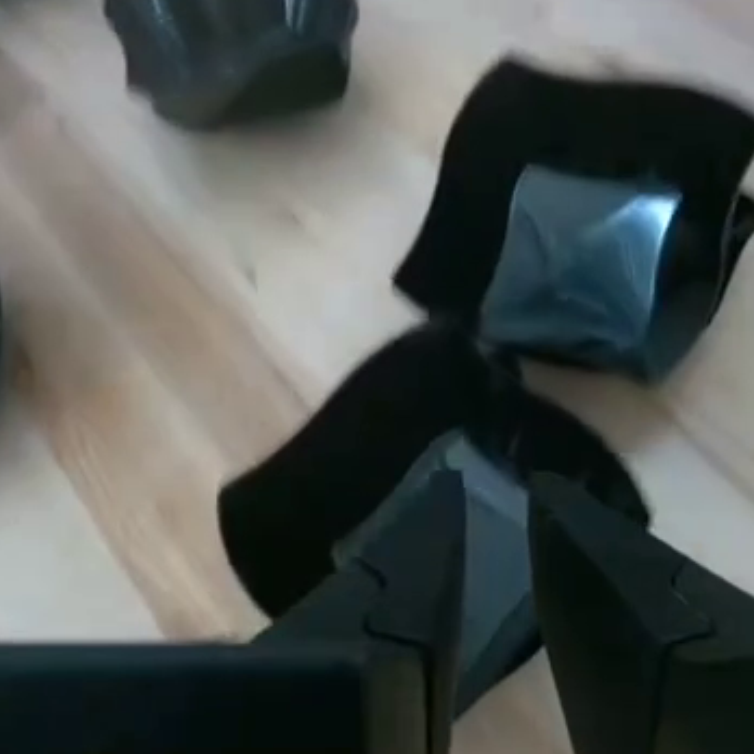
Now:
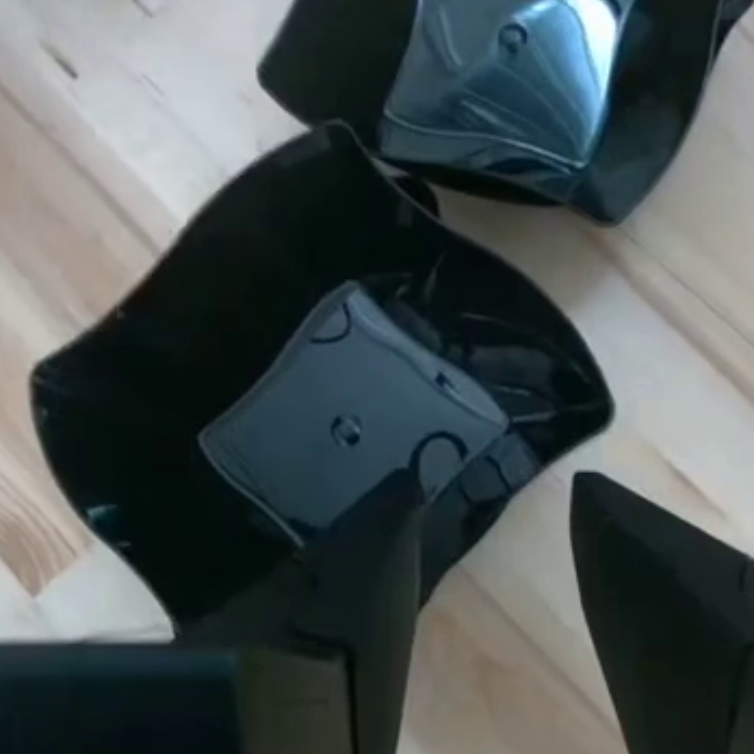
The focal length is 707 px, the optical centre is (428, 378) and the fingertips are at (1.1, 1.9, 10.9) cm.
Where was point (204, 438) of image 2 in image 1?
[336, 552]
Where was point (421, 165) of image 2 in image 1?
[513, 344]
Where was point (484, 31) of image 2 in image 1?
[561, 242]
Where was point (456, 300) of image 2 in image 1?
[535, 441]
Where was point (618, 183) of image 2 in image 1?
[662, 350]
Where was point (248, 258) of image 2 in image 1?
[384, 413]
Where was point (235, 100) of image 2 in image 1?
[371, 300]
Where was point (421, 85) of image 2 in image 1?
[511, 284]
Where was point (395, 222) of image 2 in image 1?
[489, 388]
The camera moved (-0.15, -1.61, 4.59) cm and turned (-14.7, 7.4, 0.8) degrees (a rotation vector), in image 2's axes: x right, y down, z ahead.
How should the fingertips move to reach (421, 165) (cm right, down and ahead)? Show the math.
Match in image 1: (513, 344)
Lens distortion: small
With the camera's turn undone = (513, 344) rotated by (14.7, -7.4, -0.8) degrees = (421, 156)
Shift in y = 156 - 165 = -9 px, too small to triangulate
Depth ≈ 15.9 cm
Right of the camera = (x - centre x) · depth / focal length = (421 - 428) · 15.9 / 707 = -0.2 cm
Down from the camera = (y - centre y) · depth / focal length = (165 - 378) · 15.9 / 707 = -4.8 cm
Offset = (right, down, depth) - fingertips = (-0.2, -4.8, 15.9) - (1.1, 1.9, 10.9) = (-1.3, -6.7, 5.0) cm
Between the fingers? no
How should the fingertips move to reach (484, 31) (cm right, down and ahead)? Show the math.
Match in image 1: (561, 242)
Lens distortion: small, but the shift is too small to rely on once the turn is undone
Depth ≈ 16.1 cm
Right of the camera = (x - centre x) · depth / focal length = (484 - 428) · 16.1 / 707 = 1.3 cm
Down from the camera = (y - centre y) · depth / focal length = (31 - 378) · 16.1 / 707 = -7.9 cm
Offset = (right, down, depth) - fingertips = (1.3, -7.9, 16.1) - (1.1, 1.9, 10.9) = (0.2, -9.8, 5.2) cm
Between the fingers? no
